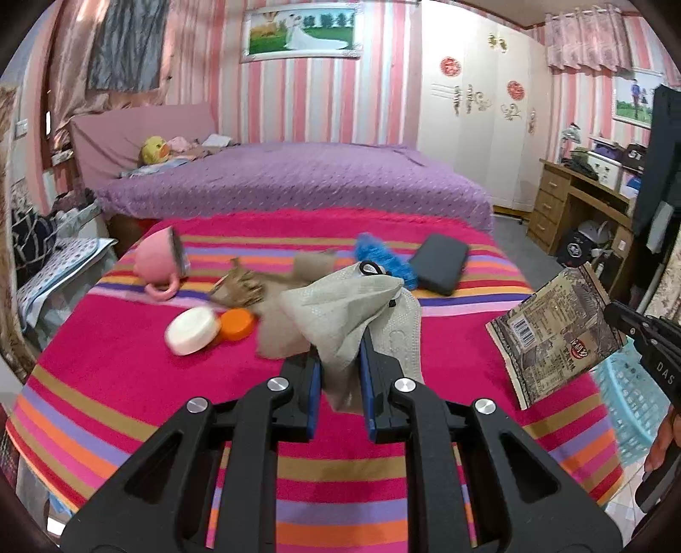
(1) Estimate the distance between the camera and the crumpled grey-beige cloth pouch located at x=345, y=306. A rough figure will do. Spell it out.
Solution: one hundred nineteen millimetres
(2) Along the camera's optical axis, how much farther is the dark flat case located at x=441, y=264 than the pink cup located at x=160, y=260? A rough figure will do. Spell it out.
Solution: eighty millimetres
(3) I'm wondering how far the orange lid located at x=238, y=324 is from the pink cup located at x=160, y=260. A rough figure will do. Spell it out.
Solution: one hundred fifty-three millimetres
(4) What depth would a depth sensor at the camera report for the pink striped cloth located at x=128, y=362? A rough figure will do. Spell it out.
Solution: two hundred one millimetres
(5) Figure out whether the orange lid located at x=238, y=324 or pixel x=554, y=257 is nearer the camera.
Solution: the orange lid located at x=238, y=324
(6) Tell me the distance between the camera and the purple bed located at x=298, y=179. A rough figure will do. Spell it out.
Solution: one thousand twenty-seven millimetres
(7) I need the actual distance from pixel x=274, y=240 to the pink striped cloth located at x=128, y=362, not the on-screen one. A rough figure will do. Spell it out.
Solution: two hundred ninety-five millimetres
